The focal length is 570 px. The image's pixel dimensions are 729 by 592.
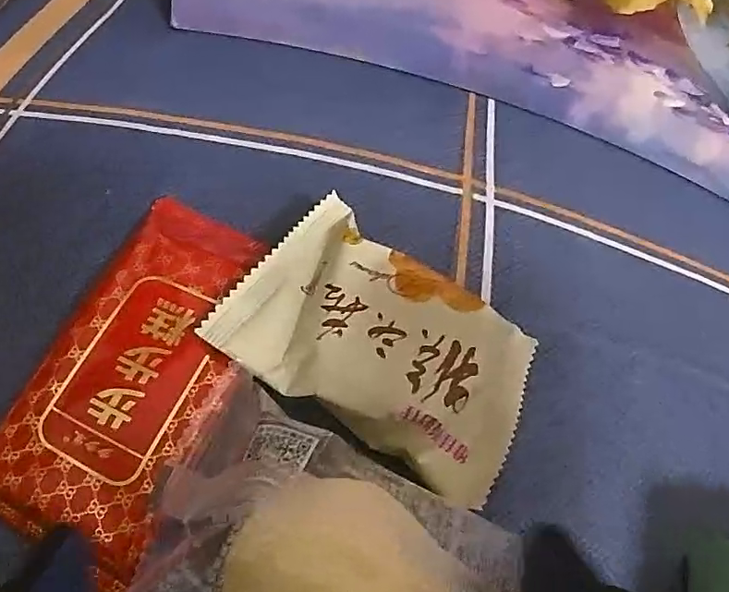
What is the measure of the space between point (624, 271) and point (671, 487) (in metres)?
0.087

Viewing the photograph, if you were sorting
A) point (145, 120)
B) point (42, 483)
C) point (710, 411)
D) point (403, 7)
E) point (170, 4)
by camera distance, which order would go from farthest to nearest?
point (170, 4) → point (403, 7) → point (145, 120) → point (710, 411) → point (42, 483)

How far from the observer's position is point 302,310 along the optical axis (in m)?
0.156

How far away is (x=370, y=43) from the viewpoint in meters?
0.247

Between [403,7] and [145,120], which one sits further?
[403,7]

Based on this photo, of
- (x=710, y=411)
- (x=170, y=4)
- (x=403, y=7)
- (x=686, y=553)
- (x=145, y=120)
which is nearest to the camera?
(x=686, y=553)

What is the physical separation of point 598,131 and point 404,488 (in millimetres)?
211

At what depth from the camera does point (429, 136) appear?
0.231 meters

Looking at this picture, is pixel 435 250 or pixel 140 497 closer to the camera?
pixel 140 497

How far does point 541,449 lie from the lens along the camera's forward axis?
0.163 meters

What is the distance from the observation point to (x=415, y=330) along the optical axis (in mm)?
155

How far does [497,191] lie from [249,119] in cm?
10.3

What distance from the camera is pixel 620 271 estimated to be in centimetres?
21.2

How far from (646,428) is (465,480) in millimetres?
80

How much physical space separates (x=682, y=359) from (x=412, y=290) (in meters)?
0.118

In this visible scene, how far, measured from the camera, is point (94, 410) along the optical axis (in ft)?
0.441

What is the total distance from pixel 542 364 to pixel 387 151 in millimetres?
102

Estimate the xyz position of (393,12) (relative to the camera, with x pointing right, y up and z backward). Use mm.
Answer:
(16, 129, -234)

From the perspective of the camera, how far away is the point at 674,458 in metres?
0.171

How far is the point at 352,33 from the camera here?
0.801ft

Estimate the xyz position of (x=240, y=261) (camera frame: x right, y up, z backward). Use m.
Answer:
(-0.038, 0.011, -0.171)

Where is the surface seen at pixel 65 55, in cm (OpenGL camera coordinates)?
(-13.9, 12.2, -22.9)

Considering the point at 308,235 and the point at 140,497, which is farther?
the point at 308,235
